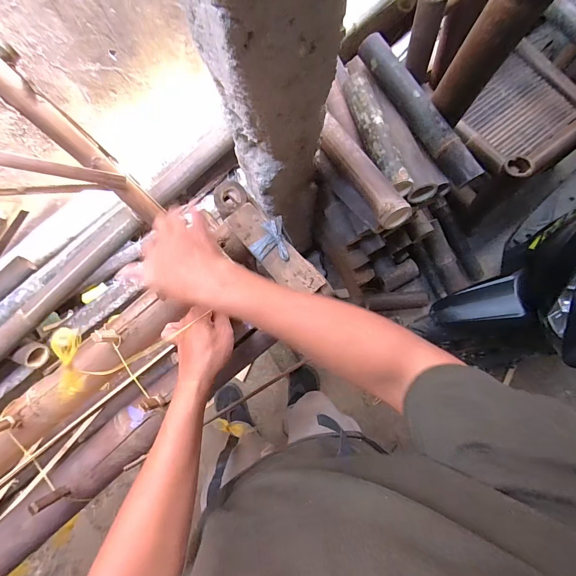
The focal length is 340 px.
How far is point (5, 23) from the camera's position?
0.778m

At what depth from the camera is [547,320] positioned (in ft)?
2.627

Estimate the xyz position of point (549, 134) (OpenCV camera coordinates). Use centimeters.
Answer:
(92.0, -54.0, 119.5)

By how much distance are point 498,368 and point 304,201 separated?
85.6 centimetres

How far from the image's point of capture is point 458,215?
1.318m

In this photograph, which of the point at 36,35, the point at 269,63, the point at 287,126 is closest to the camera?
the point at 269,63

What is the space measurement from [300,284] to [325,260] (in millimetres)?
990

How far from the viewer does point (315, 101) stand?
56.4 centimetres

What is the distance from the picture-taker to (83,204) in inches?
54.20

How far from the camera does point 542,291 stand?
2.610 feet

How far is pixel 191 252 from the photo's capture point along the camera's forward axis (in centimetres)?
38.0

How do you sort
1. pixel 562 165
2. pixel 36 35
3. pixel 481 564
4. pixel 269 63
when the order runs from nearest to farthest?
pixel 481 564
pixel 269 63
pixel 36 35
pixel 562 165

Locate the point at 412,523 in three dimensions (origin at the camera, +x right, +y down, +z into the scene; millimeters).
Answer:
(87, 165, 238)

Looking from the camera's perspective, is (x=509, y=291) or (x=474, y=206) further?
(x=474, y=206)

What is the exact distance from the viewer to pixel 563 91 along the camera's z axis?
119.6 centimetres

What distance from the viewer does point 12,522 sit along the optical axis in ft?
1.674

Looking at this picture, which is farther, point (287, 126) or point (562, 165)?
point (562, 165)

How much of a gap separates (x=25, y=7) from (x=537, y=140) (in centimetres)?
155.2

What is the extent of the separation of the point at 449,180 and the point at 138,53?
99.5 centimetres

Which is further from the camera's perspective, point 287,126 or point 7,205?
point 7,205

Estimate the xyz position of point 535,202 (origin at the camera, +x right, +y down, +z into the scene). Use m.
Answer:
(0.997, -0.344, 1.367)

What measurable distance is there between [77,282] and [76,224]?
19.18 inches

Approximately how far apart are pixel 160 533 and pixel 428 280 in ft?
4.273
